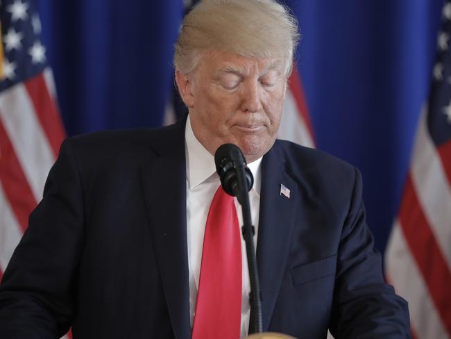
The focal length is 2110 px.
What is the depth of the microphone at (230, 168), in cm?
375.2
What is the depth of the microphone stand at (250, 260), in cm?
367.8
